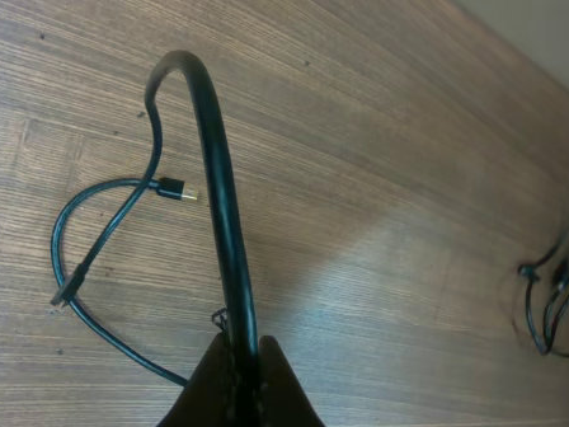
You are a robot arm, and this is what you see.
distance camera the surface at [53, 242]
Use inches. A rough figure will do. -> approximately 11in
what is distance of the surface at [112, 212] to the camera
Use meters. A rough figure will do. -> approximately 0.30m
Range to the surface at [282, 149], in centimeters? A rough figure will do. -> approximately 38cm
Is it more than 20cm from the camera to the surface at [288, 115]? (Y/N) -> Y
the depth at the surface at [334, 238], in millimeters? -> approximately 426mm
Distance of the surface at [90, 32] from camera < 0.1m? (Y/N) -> N
